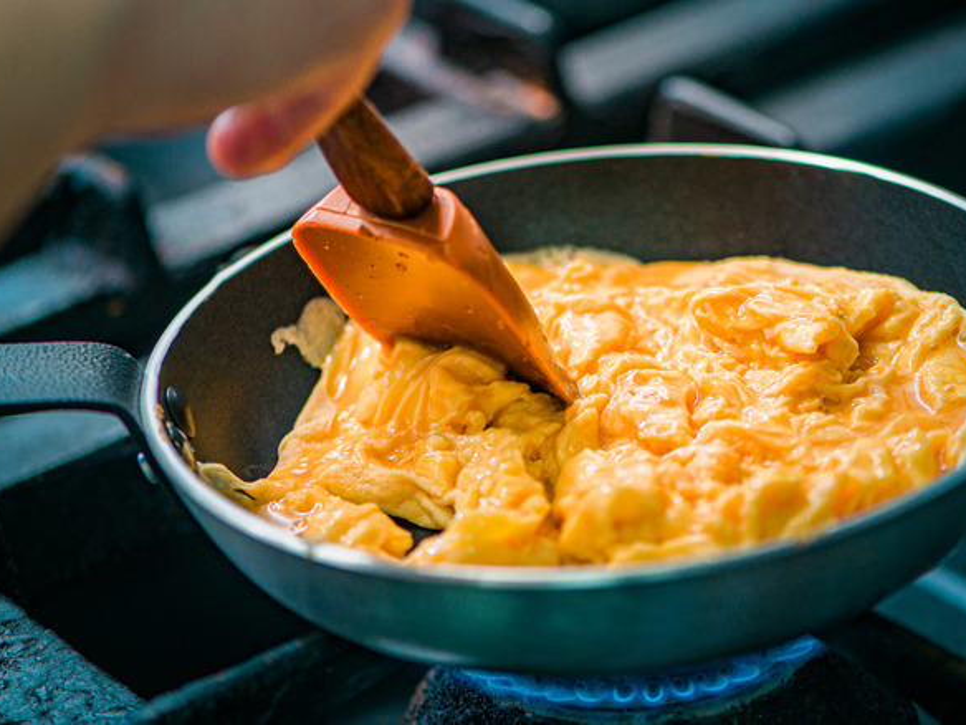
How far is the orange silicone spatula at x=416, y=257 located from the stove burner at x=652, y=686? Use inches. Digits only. 4.7
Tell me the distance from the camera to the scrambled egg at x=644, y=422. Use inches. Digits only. 13.9
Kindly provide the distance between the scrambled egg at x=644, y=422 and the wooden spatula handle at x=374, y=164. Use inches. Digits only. 3.7
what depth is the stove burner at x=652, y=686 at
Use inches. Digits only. 13.1
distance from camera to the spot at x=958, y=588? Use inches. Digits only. 17.6
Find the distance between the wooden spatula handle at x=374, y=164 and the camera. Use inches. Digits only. 13.2
